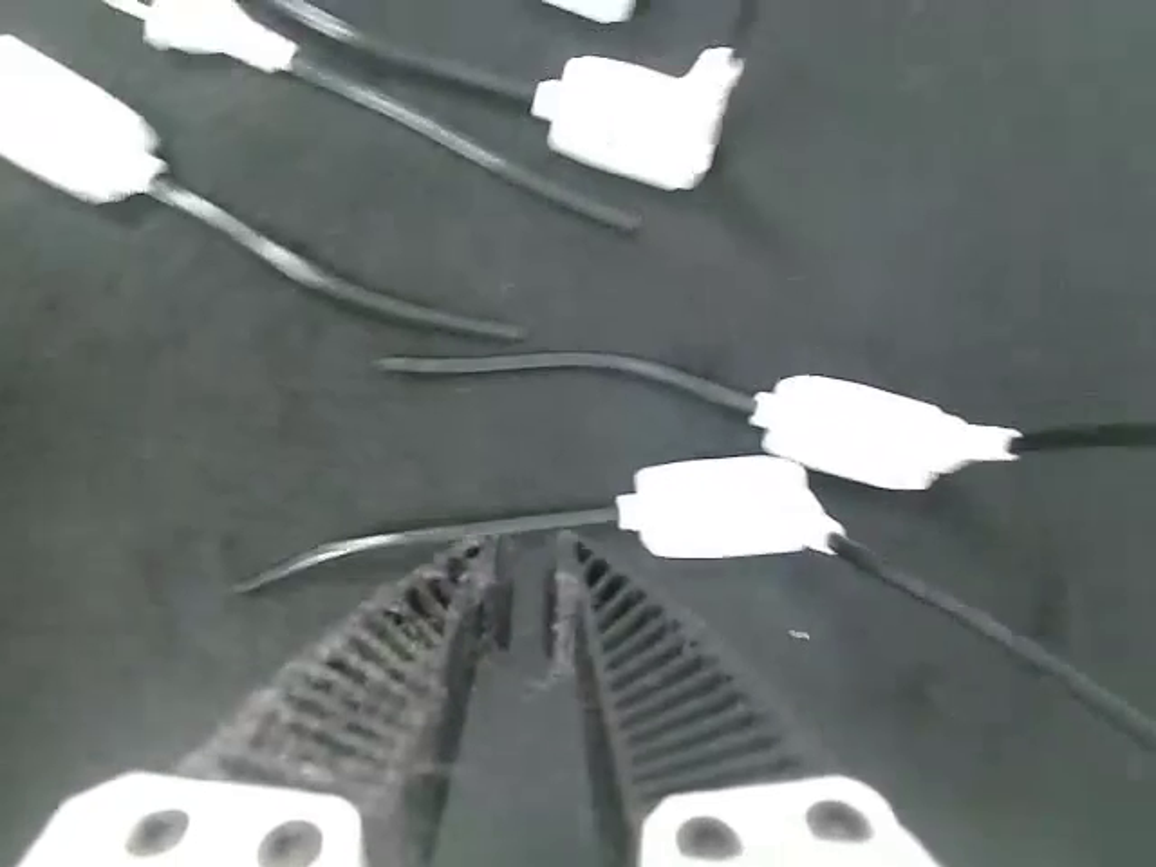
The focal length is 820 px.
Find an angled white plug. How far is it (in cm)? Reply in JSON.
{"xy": [636, 120], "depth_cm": 27.3}
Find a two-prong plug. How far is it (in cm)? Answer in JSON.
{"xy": [208, 29], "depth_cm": 26.7}
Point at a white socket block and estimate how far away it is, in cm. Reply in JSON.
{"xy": [73, 127], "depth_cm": 26.2}
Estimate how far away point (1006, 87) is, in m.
0.290
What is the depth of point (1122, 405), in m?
0.291
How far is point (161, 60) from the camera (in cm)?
26.8
